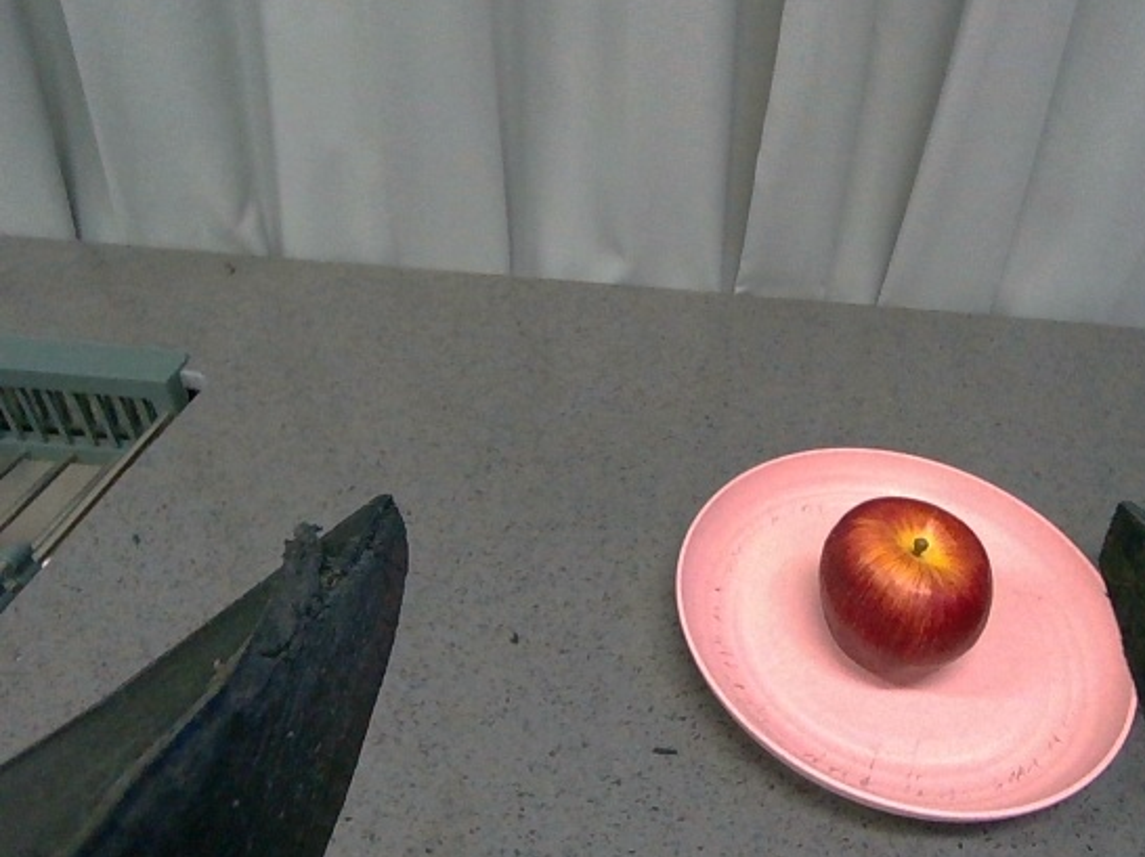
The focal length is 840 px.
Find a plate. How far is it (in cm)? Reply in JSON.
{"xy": [1013, 728], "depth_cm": 38.7}
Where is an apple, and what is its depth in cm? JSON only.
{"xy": [906, 573], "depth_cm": 37.2}
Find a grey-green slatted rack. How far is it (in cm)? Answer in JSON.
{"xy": [87, 405], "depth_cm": 59.0}
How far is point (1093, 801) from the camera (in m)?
0.367
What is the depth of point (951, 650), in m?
0.371
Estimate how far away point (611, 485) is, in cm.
51.8
